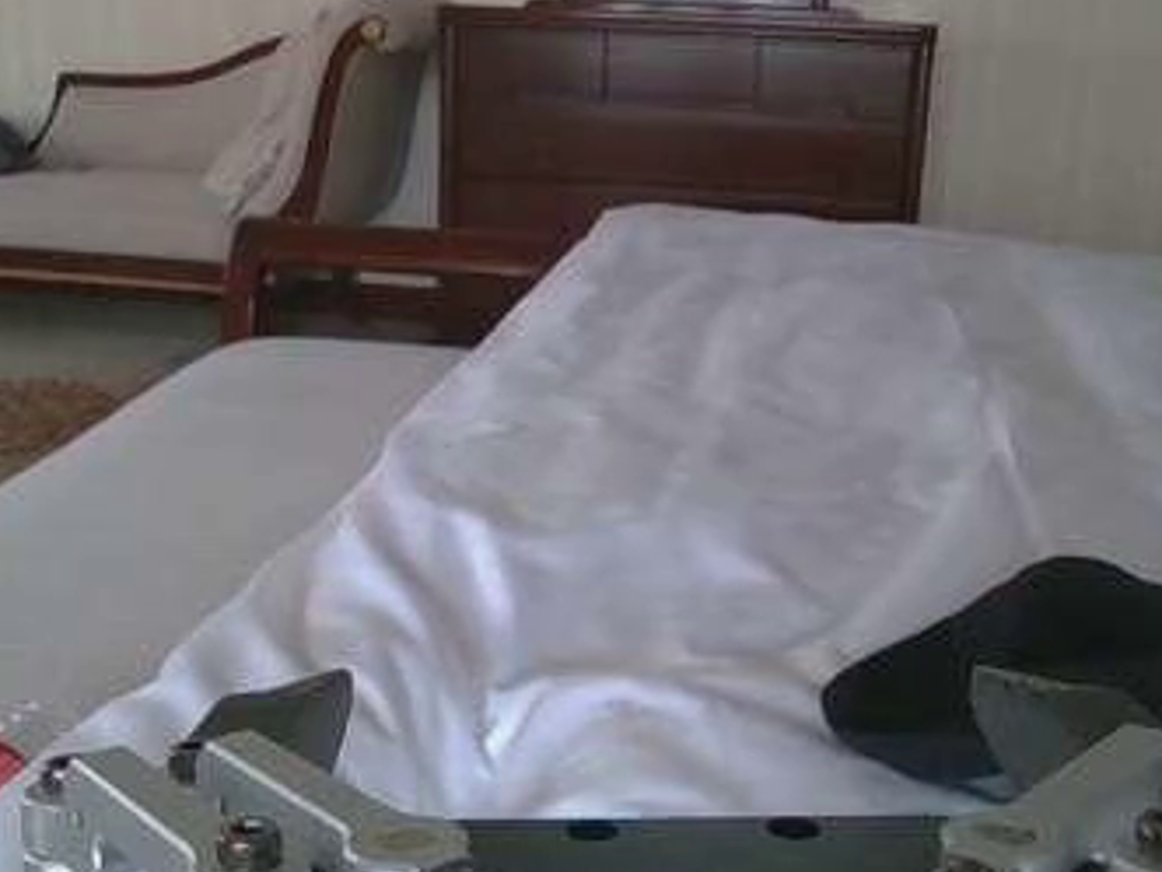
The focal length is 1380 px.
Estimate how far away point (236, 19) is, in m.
3.74
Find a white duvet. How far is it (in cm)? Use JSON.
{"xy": [750, 443], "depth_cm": 90.0}
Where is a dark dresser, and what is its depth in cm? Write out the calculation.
Position in the image: (579, 103)
Opposite edges: (442, 117), (925, 117)
Size in the image = 925 − 442 = 483 px
Real size ≈ 112.6 cm
Distance = focal length × real size ÷ size in the image = 1380 × 112.6 ÷ 483 = 321.7 cm
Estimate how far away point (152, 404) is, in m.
1.53
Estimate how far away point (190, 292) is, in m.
3.32
